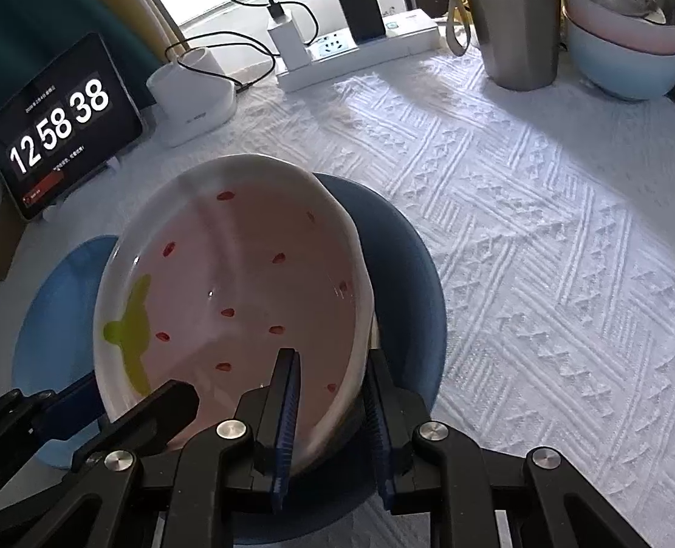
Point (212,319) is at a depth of 17 cm.
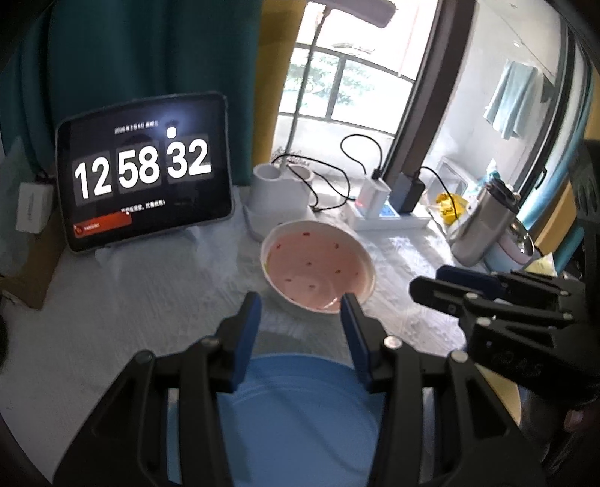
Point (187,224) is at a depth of 28 cm.
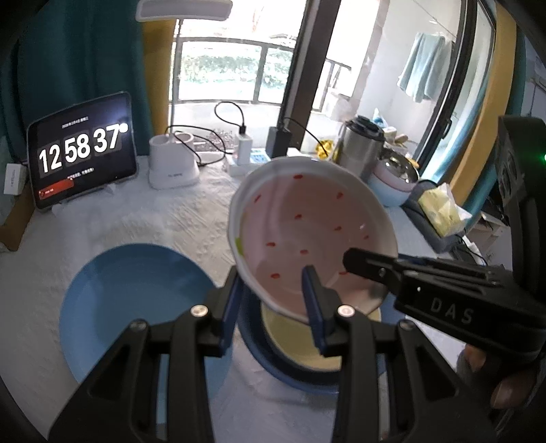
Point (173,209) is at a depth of 32 cm.
